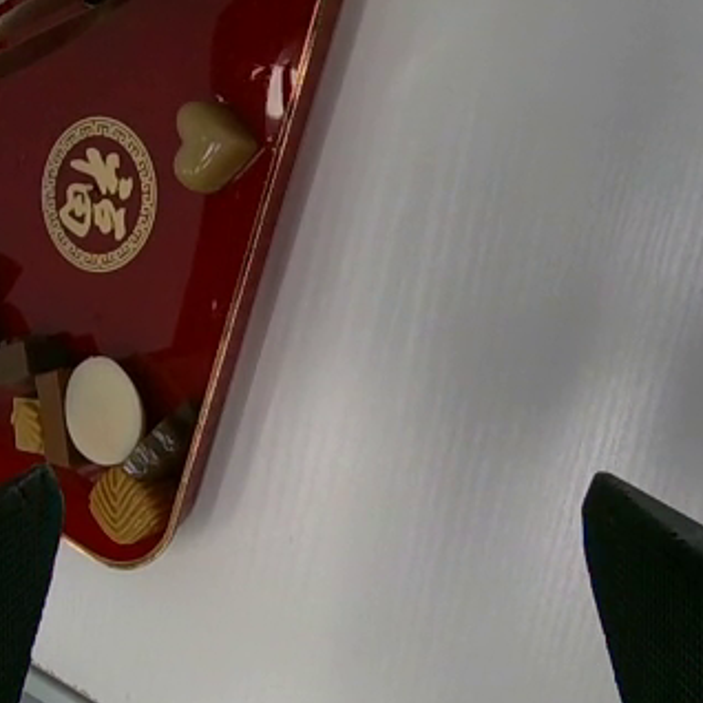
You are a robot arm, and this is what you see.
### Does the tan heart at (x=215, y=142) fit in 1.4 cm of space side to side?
nope

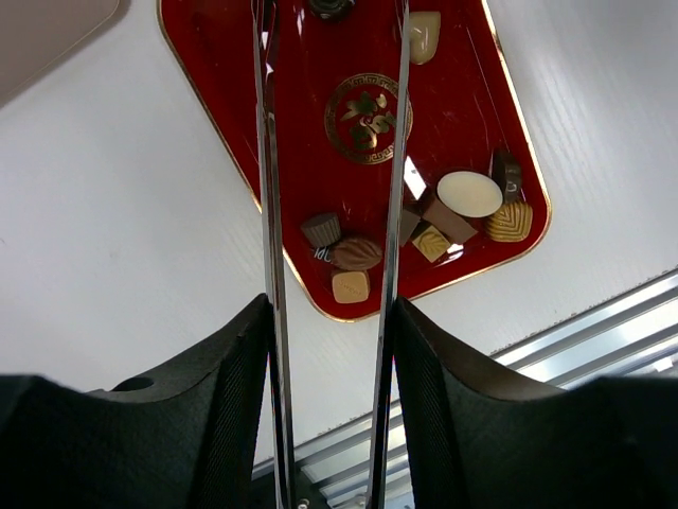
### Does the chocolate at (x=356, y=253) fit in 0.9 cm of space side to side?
nope

